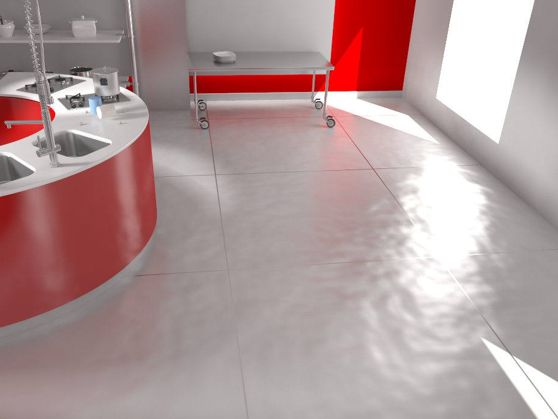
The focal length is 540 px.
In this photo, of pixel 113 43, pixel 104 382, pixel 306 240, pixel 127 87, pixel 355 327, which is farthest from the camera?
pixel 127 87

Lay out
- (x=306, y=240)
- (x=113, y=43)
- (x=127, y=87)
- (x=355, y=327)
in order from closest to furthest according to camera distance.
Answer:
(x=355, y=327), (x=306, y=240), (x=113, y=43), (x=127, y=87)

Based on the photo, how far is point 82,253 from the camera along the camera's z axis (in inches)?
121

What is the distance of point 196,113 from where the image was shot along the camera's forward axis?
5.81m

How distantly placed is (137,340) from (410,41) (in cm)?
540

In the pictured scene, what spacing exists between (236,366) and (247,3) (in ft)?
14.7

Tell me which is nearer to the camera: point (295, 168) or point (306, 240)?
point (306, 240)

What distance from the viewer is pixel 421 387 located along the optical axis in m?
2.77

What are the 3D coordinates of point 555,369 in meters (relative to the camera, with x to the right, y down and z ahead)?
(1.50, 0.87, 2.92)

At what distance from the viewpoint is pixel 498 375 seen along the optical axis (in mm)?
2865

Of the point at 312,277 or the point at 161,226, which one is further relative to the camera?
the point at 161,226

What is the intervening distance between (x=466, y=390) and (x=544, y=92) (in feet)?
8.82

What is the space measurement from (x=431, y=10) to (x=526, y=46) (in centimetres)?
196

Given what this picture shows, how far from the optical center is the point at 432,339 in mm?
3084

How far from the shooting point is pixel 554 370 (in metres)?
2.91

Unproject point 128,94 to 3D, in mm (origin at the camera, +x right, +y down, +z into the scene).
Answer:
(-1140, -870, 4042)

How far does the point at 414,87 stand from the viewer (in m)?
6.79

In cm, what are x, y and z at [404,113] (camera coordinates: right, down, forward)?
(154, -118, 662)

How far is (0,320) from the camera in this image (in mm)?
2887

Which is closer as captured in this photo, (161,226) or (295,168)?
(161,226)

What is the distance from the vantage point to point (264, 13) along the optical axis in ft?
20.1

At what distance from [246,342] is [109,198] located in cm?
115

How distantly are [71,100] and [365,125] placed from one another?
3.43 metres
